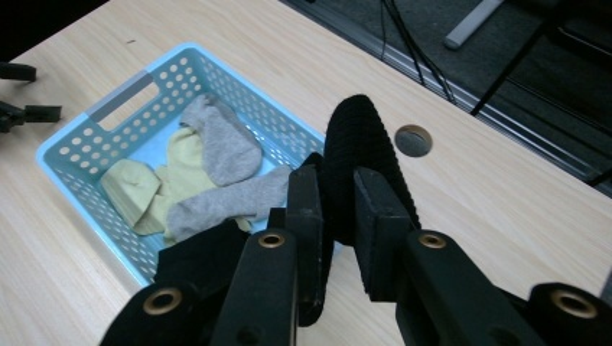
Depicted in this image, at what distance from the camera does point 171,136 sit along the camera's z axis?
40.8cm

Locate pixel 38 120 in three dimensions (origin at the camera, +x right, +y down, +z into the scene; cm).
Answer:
(-34.9, -6.8, 40.7)

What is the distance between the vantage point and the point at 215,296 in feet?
0.213

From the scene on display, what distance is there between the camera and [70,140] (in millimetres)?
333

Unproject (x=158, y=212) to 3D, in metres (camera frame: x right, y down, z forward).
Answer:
(-0.174, 0.047, 0.369)

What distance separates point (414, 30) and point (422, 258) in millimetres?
1490

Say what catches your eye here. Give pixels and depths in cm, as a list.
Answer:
- black sock (361, 147): 12.6 cm

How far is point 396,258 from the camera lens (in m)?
0.077

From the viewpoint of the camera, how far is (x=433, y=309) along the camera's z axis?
0.185ft

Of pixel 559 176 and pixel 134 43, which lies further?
pixel 134 43

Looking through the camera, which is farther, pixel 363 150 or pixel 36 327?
pixel 36 327

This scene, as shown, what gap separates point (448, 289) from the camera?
56mm

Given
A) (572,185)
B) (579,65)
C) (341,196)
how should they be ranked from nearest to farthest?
(341,196), (572,185), (579,65)

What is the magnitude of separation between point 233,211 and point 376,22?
130.3 centimetres

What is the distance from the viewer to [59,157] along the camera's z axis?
33.4cm

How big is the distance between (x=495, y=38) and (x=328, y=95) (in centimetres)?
124.6

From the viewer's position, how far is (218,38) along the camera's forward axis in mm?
493

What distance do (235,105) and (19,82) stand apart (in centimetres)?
34.8
